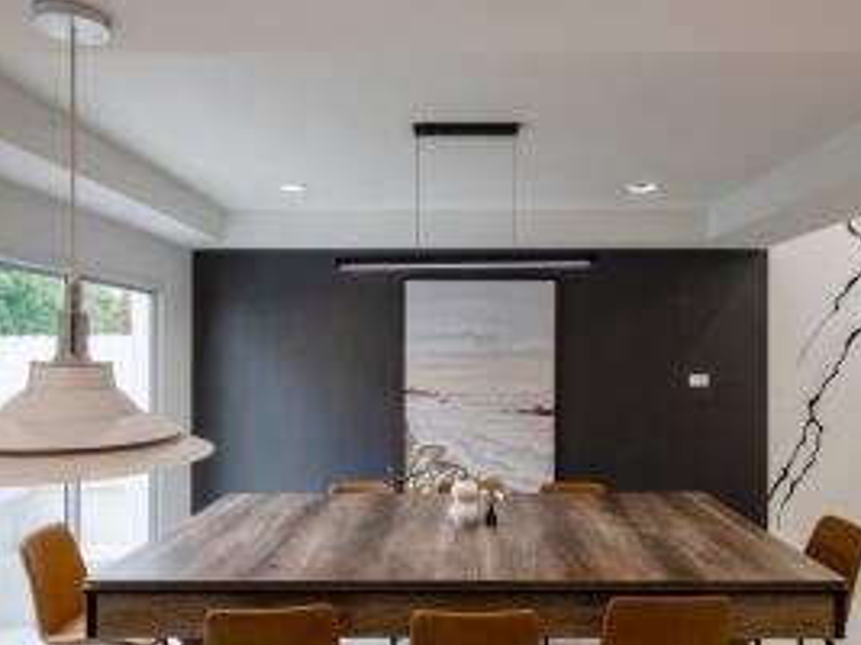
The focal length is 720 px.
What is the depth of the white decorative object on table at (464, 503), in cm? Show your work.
Edges: (466, 479), (466, 526)
True size ≈ 22.2 cm
Size in the image = 526 - 479 = 47 px
Depth = focal length * true size / size in the image = 720 * 22.2 / 47 = 340.1 cm
